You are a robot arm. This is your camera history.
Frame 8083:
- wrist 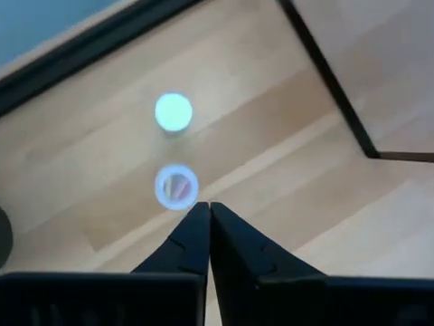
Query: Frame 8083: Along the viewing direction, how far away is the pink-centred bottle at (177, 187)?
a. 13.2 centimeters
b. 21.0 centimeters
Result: b
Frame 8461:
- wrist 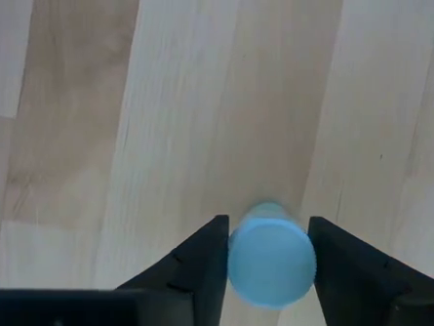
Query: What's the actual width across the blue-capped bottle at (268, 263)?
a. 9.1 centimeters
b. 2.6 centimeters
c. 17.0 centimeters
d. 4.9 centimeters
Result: b
